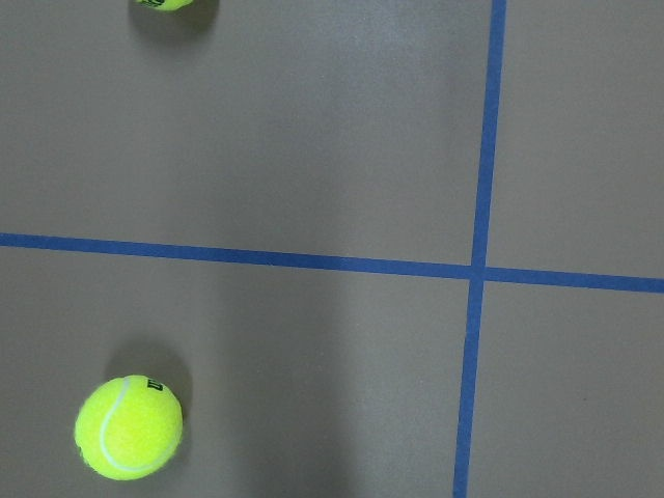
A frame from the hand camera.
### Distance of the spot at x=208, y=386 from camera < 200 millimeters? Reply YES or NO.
NO

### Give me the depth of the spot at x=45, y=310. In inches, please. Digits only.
14.4

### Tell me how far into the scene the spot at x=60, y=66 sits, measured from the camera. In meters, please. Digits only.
0.359

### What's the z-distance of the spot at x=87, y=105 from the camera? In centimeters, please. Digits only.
35.8

